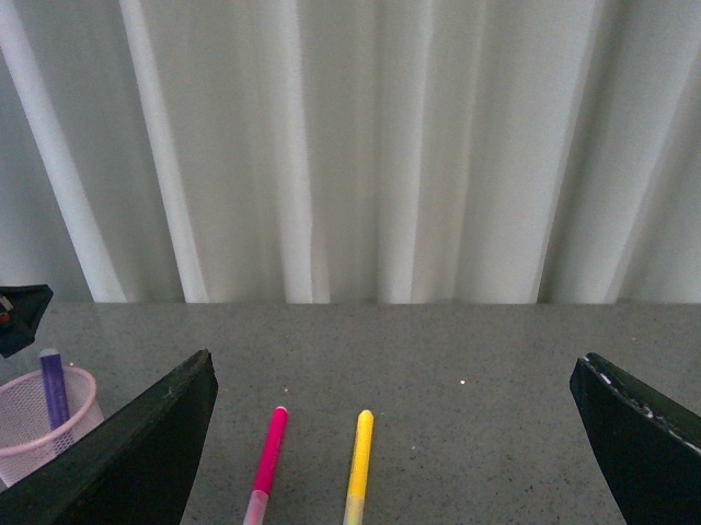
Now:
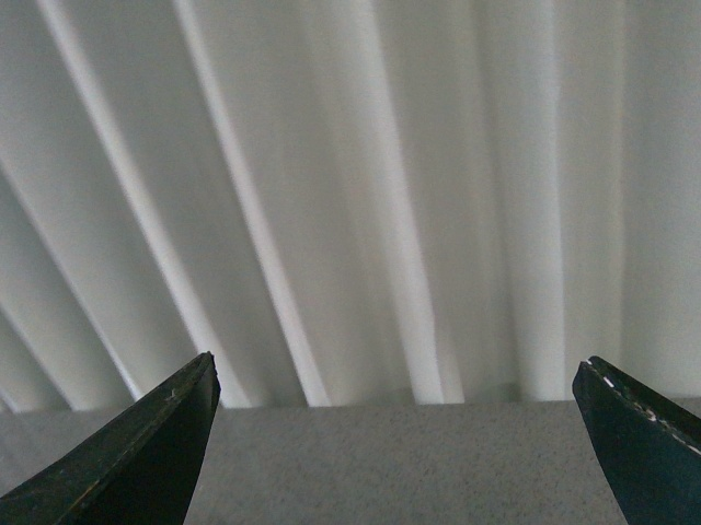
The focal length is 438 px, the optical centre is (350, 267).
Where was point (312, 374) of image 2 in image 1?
[194, 270]
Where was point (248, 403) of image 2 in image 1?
[123, 296]
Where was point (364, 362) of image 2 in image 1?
[244, 265]
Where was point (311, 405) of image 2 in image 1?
[189, 300]
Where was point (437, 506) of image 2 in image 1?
[299, 371]
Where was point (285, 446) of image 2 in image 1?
[161, 332]
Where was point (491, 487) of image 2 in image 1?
[344, 357]
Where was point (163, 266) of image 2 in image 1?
[45, 139]
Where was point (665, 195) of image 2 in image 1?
[497, 138]
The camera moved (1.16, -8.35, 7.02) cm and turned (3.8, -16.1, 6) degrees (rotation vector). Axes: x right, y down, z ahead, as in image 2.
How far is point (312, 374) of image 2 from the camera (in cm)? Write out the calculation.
In image 1: (194, 270)
Lens distortion: small
With the camera's turn undone = (194, 270) rotated by (-3.8, 16.1, -6) degrees = (325, 307)
Disparity in y = 307 - 374 = -67 px
Pixels from centre = 307 - 267 = 40 px
Depth = (focal length · move down - pixels from centre · move ahead) / disparity = (438 · (-8.35) - 40 · 7.02) / (-67) = (-3657.3 - 280.8) / (-67) = -3938.1 / (-67) = 58.8 cm
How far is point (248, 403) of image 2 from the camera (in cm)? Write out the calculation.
In image 1: (123, 296)
Lens distortion: small
With the camera's turn undone = (123, 296) rotated by (-3.8, 16.1, -6) degrees = (266, 337)
Disparity in y = 337 - 403 = -66 px
Pixels from centre = 337 - 267 = 70 px
Depth = (focal length · move down - pixels from centre · move ahead) / disparity = (438 · (-8.35) - 70 · 7.02) / (-66) = (-3657.3 - 491.4) / (-66) = -4148.7 / (-66) = 62.9 cm
